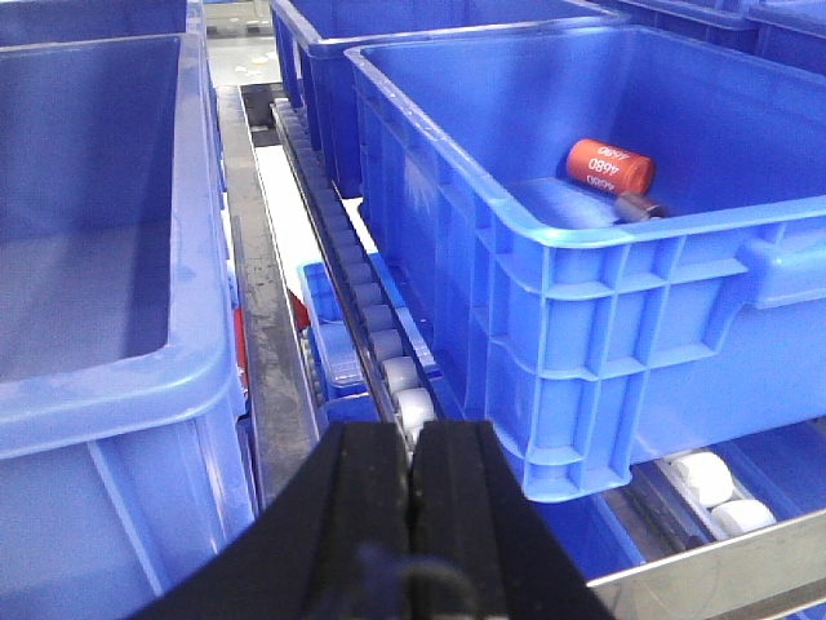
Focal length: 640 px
Sanity check: how long is the orange cylinder at pixel (605, 164) really?
A: 0.23 m B: 0.09 m C: 0.36 m D: 0.14 m
B

Is the breadth of the orange cylinder at pixel (605, 164) smaller than 0.084 m?
A: Yes B: No
A

Find the depth of the orange cylinder at pixel (605, 164).
A: 1.36 m B: 0.66 m
B

Which is farther out, the roller track at pixel (387, 348) or the blue bin at pixel (620, 310)?
A: the roller track B: the blue bin
A

